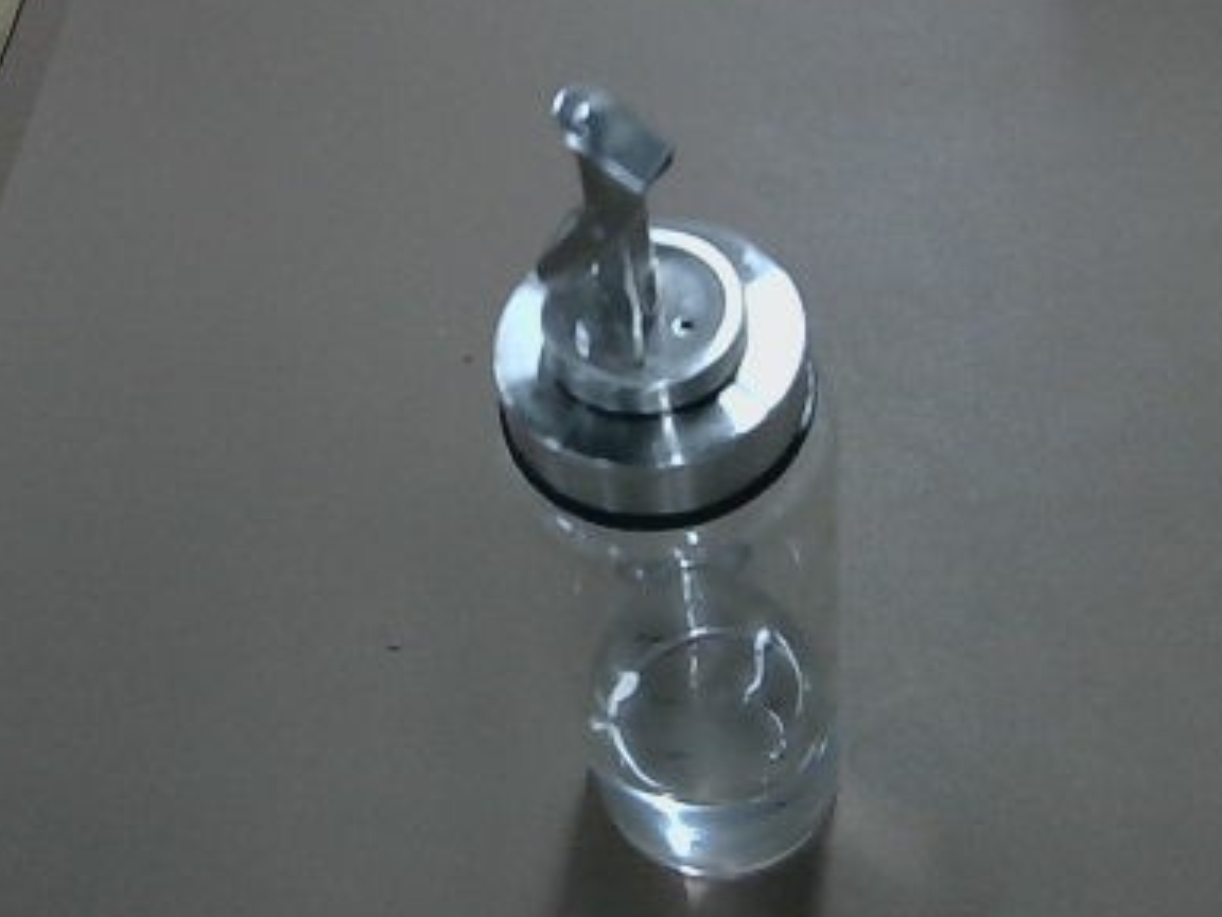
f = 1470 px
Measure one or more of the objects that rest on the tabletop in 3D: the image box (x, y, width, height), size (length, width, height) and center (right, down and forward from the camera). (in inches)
clear glass oil bottle: [496, 89, 344, 790]; [2.1, 2.1, 8.0]; [0.5, 0.9, 11.0] in

